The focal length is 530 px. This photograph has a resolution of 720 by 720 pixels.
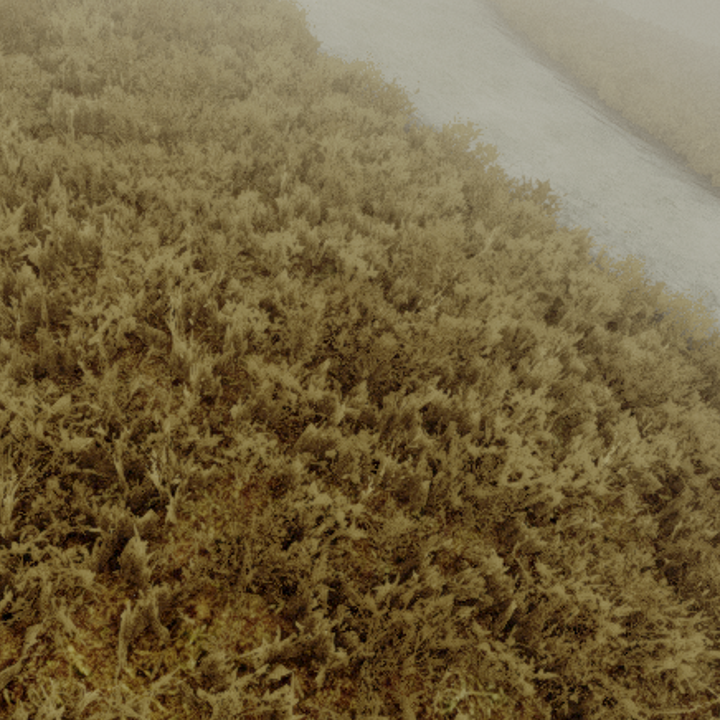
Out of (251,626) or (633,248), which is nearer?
(251,626)

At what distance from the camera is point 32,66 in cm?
524

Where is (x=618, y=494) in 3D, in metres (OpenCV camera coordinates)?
(2.16, 1.11, 4.46)

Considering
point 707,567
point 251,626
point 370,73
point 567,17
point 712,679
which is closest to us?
point 251,626

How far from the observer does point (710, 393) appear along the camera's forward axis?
19.7 feet

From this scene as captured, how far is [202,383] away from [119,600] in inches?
56.6

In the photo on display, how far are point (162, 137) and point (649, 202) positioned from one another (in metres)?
9.33

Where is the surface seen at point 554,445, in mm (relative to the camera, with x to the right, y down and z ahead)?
(1659, 714, 4553)

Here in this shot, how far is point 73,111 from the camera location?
4.90 meters

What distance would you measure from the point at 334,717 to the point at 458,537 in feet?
4.75

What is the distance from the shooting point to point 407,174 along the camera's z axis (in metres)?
5.99

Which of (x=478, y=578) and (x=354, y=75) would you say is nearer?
(x=478, y=578)

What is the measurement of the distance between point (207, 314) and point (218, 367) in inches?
22.9

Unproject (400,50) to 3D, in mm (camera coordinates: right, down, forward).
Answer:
(919, -7074, 11713)

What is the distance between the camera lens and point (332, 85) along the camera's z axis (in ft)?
26.7

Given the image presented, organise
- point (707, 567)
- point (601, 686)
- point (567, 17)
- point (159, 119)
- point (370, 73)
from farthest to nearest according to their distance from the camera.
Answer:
point (567, 17) > point (370, 73) > point (159, 119) > point (707, 567) > point (601, 686)

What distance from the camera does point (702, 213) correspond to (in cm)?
1093

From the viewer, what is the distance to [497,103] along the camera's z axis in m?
11.5

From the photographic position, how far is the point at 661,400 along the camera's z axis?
5.18 metres

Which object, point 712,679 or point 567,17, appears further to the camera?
point 567,17

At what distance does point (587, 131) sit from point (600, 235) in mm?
5337

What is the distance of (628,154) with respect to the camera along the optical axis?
12.0m

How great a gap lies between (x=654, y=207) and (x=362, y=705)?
1070 centimetres
